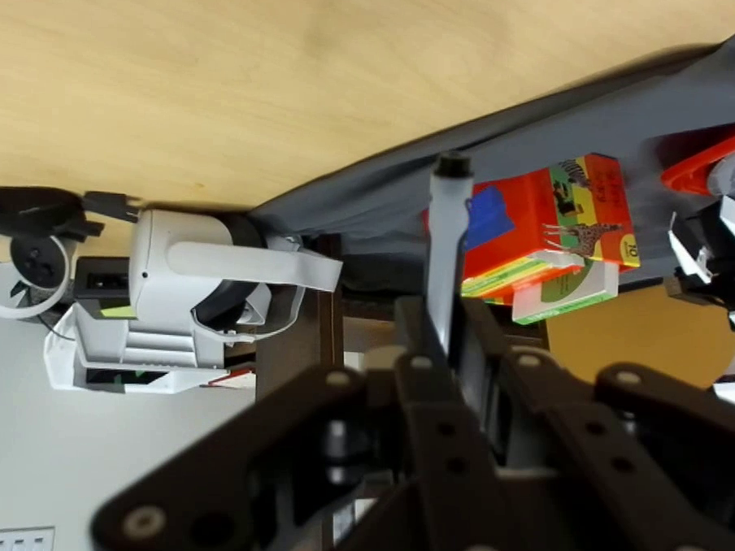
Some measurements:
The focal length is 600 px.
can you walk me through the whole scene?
a dark gripper in the foreground is holding a slim white and grey marker-like object with a dark tip. behind it there's a light wooden surface, a strip of grey fabric, and a colourful box with a zebra and a giraffe on it. a white headset-like device sits to the left, with other clutter around the edges.

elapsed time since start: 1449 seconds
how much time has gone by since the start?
1449 seconds

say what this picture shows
a robot gripper holds a slim white and grey object in front of a wooden surface, grey fabric, a colourful animal box and some white equipment.

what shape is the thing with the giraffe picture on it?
it's a rectangular box.

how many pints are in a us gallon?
8 pints

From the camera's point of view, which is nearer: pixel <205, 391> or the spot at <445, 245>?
The spot at <445, 245> sits closer.

